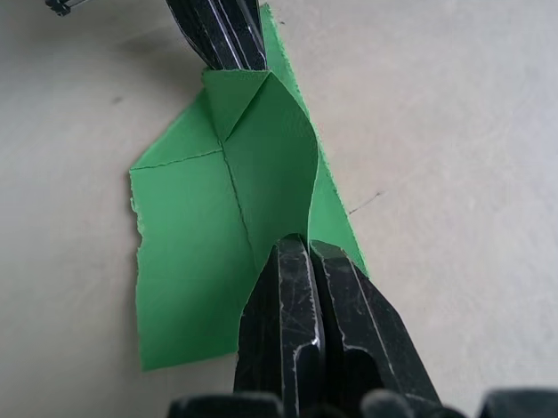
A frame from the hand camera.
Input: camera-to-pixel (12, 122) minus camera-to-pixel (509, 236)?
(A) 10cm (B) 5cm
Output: B
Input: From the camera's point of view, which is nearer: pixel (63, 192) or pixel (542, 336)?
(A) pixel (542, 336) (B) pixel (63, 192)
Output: A
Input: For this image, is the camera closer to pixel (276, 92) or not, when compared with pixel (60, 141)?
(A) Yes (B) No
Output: A
